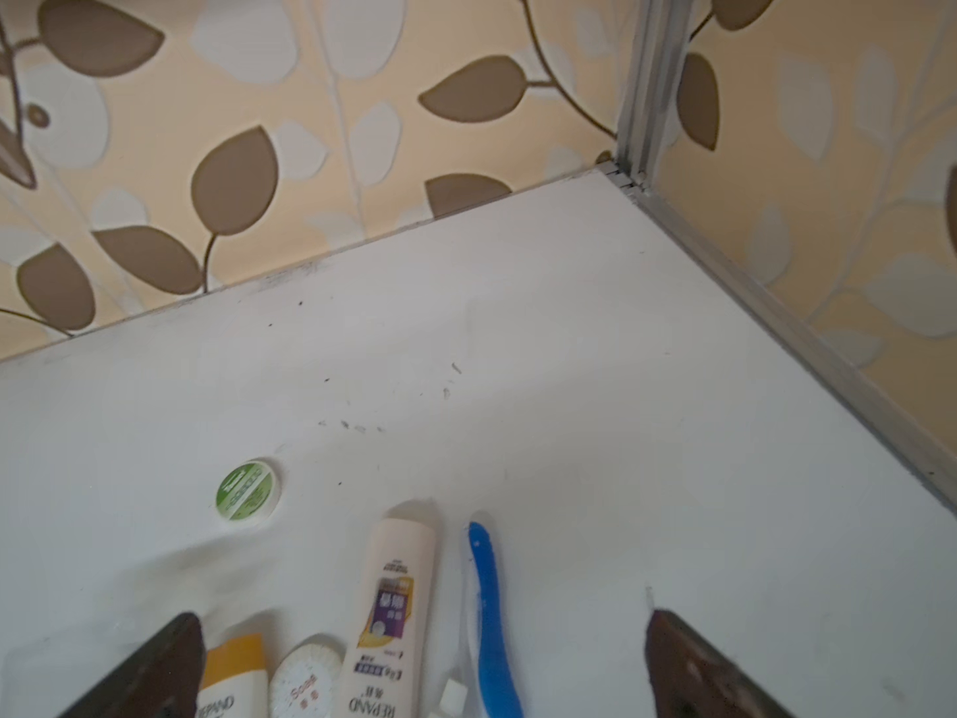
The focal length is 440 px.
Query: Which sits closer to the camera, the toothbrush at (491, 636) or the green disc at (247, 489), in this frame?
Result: toothbrush
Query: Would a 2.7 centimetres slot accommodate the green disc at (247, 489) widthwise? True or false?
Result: False.
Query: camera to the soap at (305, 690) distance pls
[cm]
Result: 25.0
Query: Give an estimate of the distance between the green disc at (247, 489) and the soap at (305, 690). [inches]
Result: 5.4
